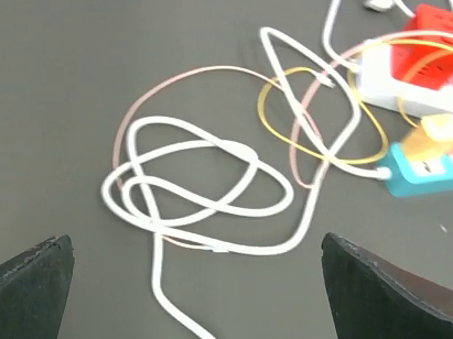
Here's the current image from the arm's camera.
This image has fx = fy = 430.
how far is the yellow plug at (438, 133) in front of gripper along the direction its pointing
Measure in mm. Approximately 222 millimeters.
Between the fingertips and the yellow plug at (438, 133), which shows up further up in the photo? The yellow plug at (438, 133).
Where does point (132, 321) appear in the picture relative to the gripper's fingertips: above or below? Below.
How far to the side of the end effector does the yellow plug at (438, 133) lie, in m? 0.23 meters to the right.
